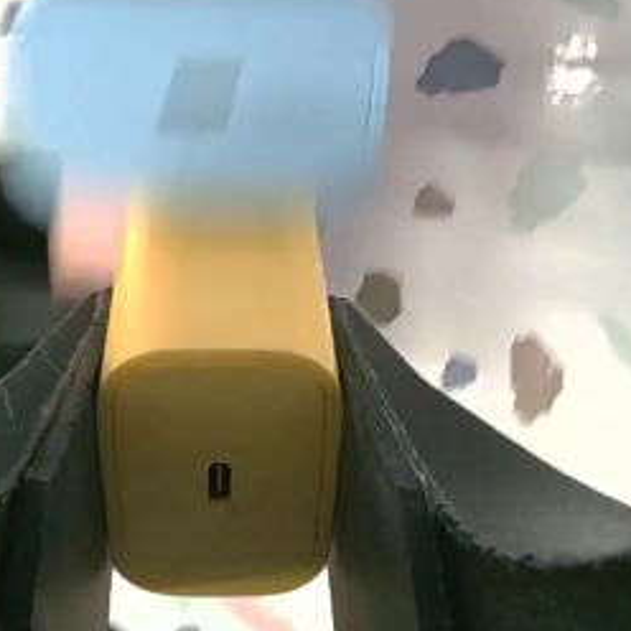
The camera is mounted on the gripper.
| the yellow charger longest dimension | 4.8 cm |
| width of the yellow charger | 2.7 cm |
